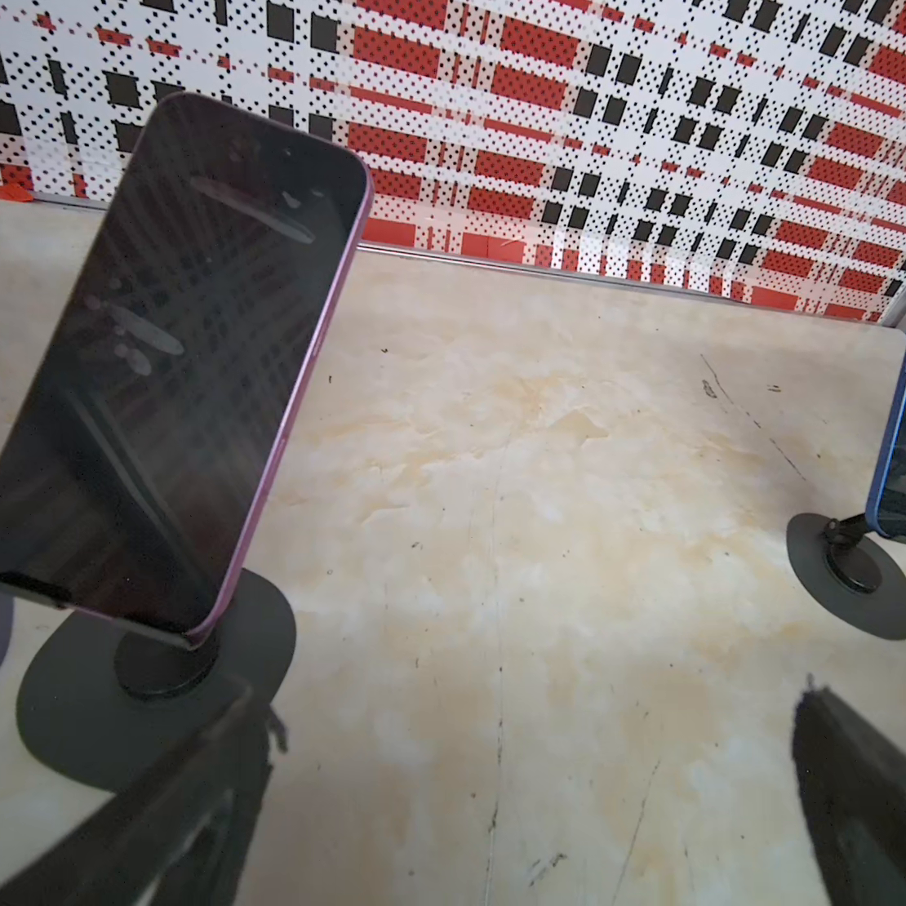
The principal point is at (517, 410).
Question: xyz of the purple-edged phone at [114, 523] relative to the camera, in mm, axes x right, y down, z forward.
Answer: (-119, 30, 157)

